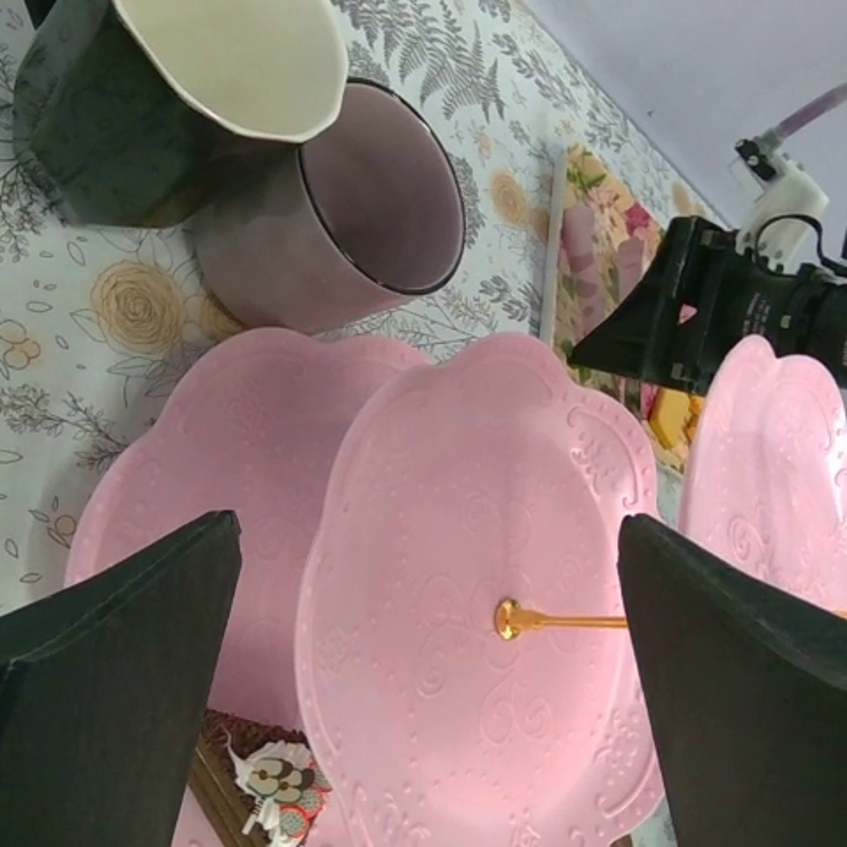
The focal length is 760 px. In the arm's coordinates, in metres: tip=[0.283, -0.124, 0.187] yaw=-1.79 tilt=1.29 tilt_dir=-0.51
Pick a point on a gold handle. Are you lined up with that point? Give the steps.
Gold handle: pixel (517, 618)
Spot straight below the gripper: (80, 587)
Gap right in the image ≈ 0.108 m
Gap up in the image ≈ -0.010 m
Image right, in the arm's axes = (cos(yaw), sin(yaw)) = (cos(-1.79), sin(-1.79)) = (-0.217, -0.976)
Image up, in the arm's axes = (-sin(yaw), cos(yaw)) = (0.976, -0.217)
Move = gap right · image right + gap up · image up = 0.108 · (-0.217, -0.976) + (-0.010) · (0.976, -0.217) = (-0.033, -0.103) m
Goal = tip + move = (0.283, -0.124) + (-0.033, -0.103) = (0.250, -0.227) m
Distance to move = √((-0.033)² + (-0.103)²) = 0.108 m
Lined up (within 0.02 m)? 0.108 ≥ 0.02, so no
